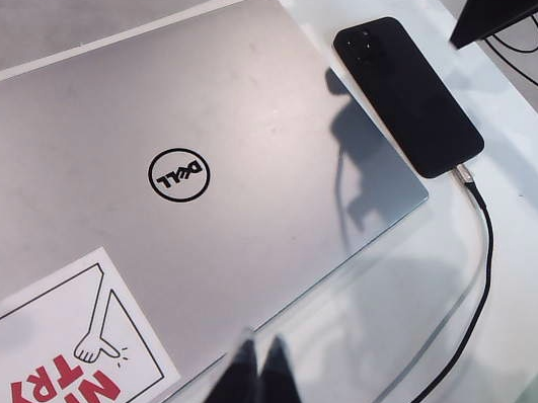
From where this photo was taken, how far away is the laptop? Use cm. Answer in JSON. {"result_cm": 32.5}
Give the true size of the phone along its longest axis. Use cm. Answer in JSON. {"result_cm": 16.2}
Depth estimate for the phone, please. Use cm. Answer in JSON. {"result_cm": 41.2}
